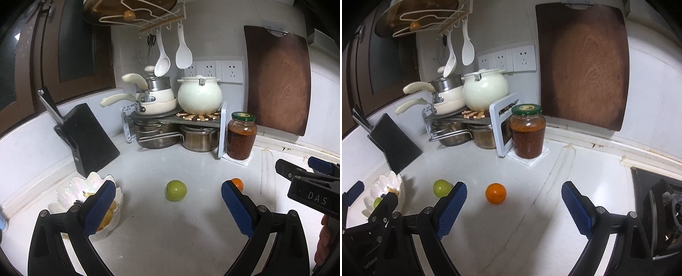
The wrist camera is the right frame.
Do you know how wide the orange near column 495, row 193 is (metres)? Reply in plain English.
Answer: For the orange near column 495, row 193, the width is 0.045 meters.
